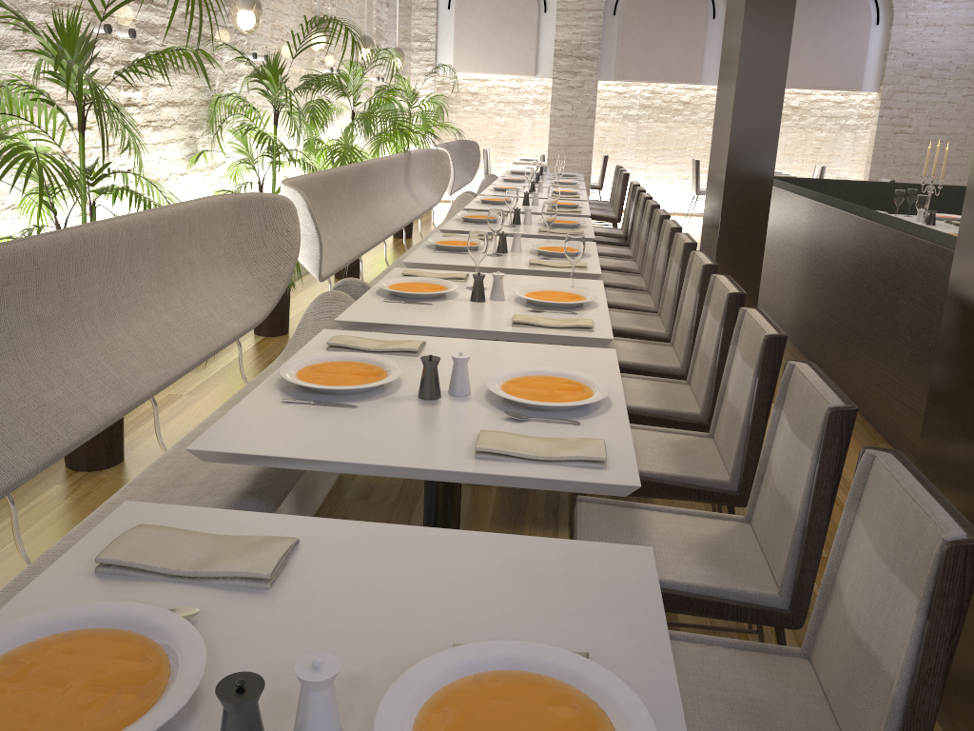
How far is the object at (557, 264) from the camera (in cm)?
403.2
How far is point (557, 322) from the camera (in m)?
2.894
